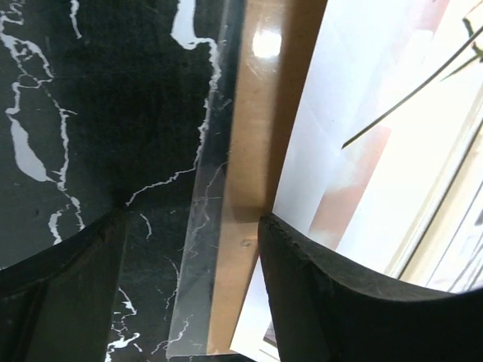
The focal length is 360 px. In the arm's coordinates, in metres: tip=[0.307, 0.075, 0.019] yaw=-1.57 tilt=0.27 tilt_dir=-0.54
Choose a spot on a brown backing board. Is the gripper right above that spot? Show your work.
Brown backing board: at (266, 95)
Going straight down, the gripper lands at: (190, 210)
Error right in the image ≈ 0.026 m
Error up in the image ≈ 0.052 m
Image right, in the arm's axes = (cos(yaw), sin(yaw)) = (cos(-1.57), sin(-1.57)) = (0.001, -1.000)
Image up, in the arm's axes = (-sin(yaw), cos(yaw)) = (1.000, 0.001)
Move = error right × image right + error up × image up = 0.026 × (0.001, -1.000) + 0.052 × (1.000, 0.001) = (0.052, -0.026) m
New position = tip + move = (0.307, 0.075) + (0.052, -0.026) = (0.359, 0.049) m
Distance to move = √(0.052² + (-0.026)²) = 0.058 m
Lined up (within 0.02 m)? 0.058 ≥ 0.02, so no
